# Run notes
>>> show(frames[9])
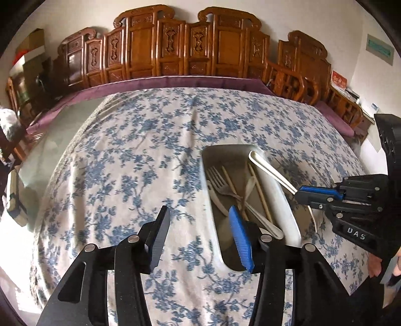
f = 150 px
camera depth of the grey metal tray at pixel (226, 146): 282 mm.
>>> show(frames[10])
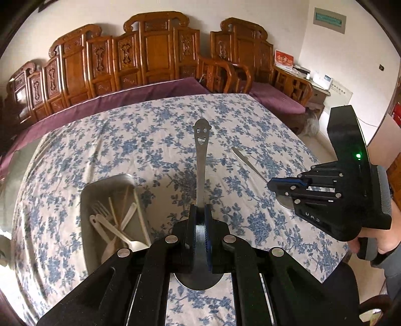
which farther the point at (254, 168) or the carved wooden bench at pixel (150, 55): The carved wooden bench at pixel (150, 55).
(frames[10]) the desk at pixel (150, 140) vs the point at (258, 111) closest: The desk at pixel (150, 140).
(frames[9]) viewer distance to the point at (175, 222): 237 mm.
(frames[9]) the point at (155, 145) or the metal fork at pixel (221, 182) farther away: The point at (155, 145).
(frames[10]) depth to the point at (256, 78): 1265 mm.
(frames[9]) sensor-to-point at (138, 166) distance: 304 mm.
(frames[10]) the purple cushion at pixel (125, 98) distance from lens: 853 mm.
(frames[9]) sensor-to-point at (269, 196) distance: 258 mm.
